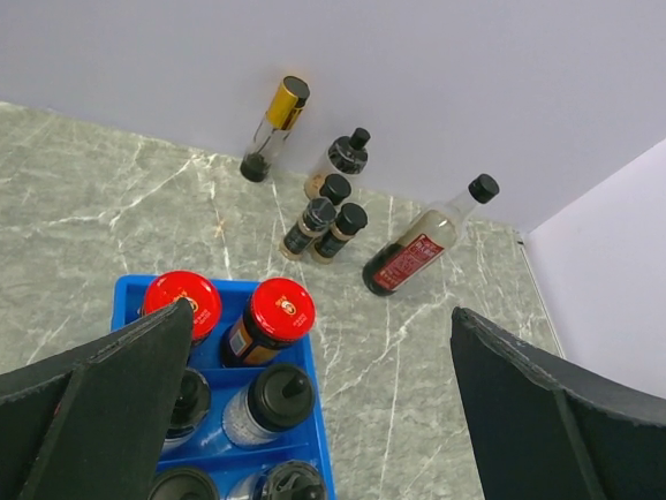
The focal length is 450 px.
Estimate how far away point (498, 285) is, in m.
0.864
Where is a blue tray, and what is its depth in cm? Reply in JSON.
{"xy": [207, 451], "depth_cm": 46.8}
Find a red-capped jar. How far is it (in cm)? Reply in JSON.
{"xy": [277, 316], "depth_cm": 43.2}
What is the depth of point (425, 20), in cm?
55.1
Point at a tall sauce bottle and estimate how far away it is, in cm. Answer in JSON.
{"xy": [436, 229], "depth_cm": 57.8}
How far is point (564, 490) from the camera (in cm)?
7.4
